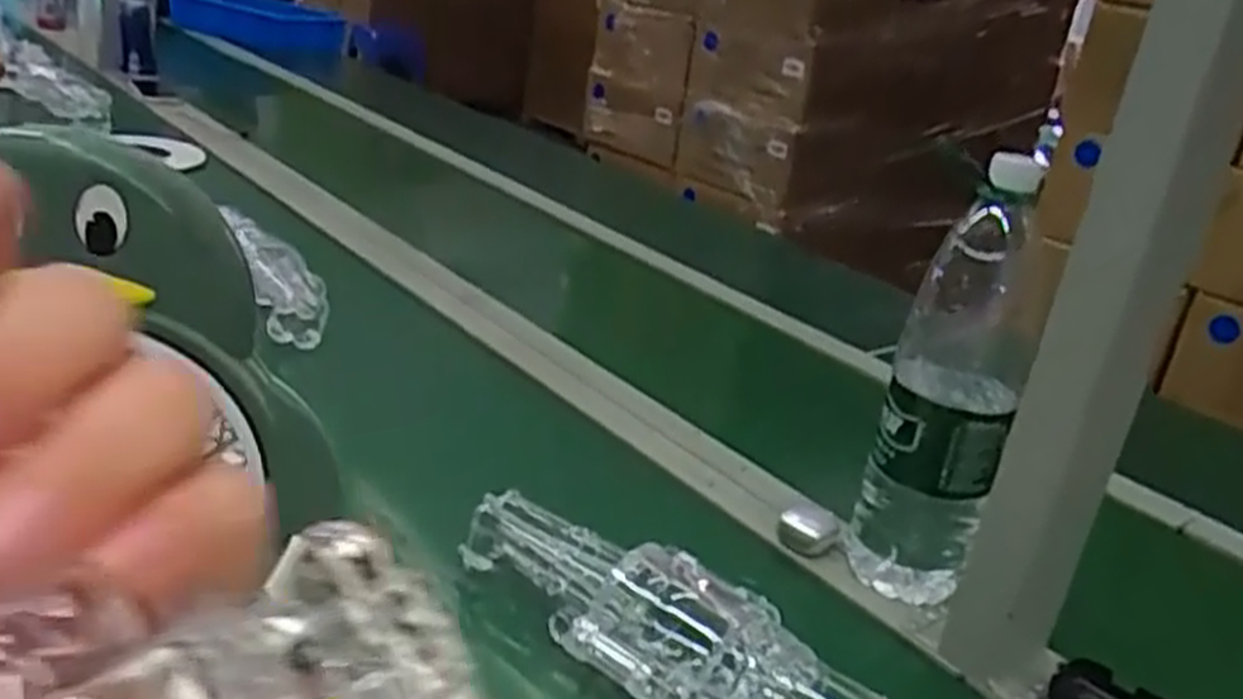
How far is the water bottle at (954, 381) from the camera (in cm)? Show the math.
Endpoints: (1028, 155), (885, 596)
Real size: about 33.0 cm
Size in the image = sqrt((1028 - 885)^2 + (596 - 155)^2) = 464 px
Focal length: about 1010 px
Depth = focal length * real size / size in the image = 1010 * 33.0 / 464 = 71.8 cm
